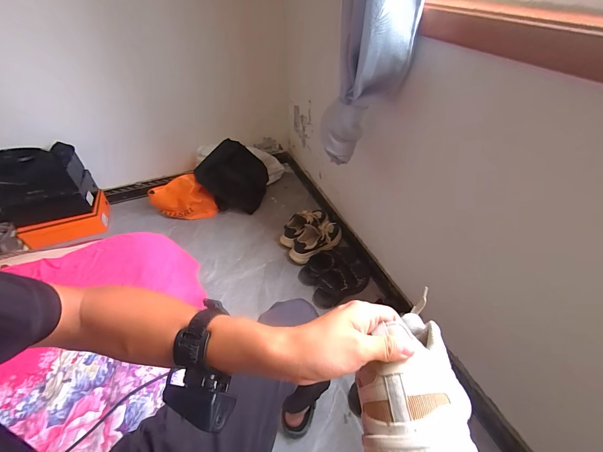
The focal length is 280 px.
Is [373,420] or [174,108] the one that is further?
[174,108]

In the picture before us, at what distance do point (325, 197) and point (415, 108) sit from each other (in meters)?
0.76

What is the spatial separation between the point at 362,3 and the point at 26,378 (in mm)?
1097

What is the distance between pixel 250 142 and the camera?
7.041 feet

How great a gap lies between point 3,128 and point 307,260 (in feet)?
6.45

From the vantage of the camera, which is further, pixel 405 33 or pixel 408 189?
pixel 408 189

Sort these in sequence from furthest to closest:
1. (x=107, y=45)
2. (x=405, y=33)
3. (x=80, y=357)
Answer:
(x=107, y=45)
(x=405, y=33)
(x=80, y=357)

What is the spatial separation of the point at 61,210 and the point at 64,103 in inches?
27.77

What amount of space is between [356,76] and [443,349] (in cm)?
72.4

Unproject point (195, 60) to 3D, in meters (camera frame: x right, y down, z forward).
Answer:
(-0.589, -0.920, 1.569)

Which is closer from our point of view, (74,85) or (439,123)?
(439,123)

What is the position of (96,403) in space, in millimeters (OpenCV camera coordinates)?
(-371, 321, 512)

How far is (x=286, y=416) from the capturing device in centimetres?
87.9

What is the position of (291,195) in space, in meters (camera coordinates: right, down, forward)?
(-0.064, -0.193, 1.815)

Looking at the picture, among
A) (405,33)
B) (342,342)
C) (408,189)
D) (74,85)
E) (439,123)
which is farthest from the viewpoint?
(74,85)

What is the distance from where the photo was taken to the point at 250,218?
1645 millimetres

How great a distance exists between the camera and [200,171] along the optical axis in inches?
64.95

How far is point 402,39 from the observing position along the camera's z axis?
694mm

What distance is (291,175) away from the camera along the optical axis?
2015 mm

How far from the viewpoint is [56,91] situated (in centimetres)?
169.2

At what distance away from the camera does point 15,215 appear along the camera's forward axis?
1.51 m

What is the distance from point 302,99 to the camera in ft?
5.61

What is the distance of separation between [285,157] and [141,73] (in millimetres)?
1005
